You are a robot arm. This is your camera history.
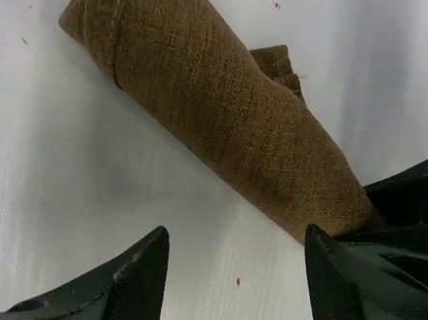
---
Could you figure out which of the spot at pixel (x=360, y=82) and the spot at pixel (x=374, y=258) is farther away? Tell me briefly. It would be the spot at pixel (x=360, y=82).
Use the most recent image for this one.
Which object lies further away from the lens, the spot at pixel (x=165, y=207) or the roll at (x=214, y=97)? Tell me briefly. I'd go with the spot at pixel (x=165, y=207).
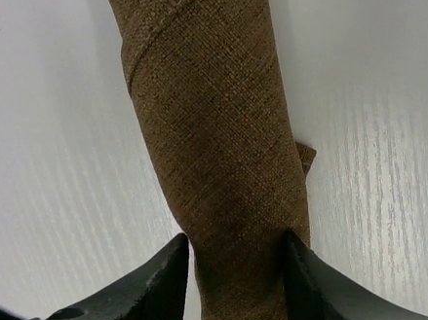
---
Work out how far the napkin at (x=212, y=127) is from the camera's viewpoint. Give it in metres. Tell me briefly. I'd estimate 0.127 m.
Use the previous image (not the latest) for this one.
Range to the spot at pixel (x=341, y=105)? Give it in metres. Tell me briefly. That's 0.214 m.
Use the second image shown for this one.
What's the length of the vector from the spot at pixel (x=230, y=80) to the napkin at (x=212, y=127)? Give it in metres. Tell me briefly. They're about 0.016 m apart.
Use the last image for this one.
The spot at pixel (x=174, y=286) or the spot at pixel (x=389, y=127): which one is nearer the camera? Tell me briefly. That's the spot at pixel (x=174, y=286).
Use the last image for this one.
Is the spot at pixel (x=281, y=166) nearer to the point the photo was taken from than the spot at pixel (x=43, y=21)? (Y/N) Y
